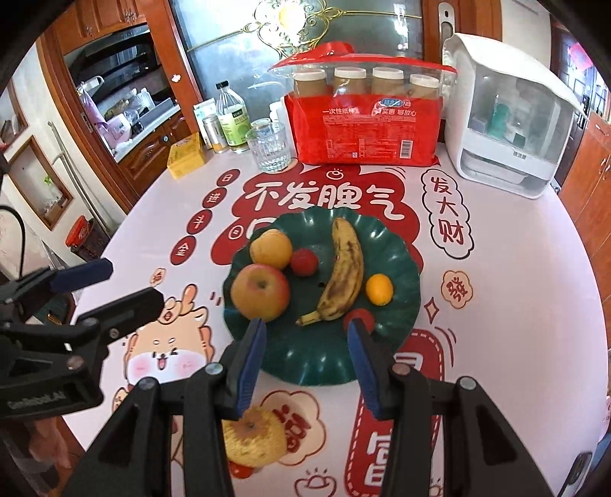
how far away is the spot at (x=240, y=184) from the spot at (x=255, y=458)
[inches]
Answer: It's about 18.1 in.
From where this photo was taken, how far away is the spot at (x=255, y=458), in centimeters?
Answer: Looks like 14.7 cm.
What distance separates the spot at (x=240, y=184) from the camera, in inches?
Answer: It's about 17.7 in away.
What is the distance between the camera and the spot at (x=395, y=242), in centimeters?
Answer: I'd say 28.3 cm.
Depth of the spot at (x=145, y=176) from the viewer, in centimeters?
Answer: 113.7 cm.
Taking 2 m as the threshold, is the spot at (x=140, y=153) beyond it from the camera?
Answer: No
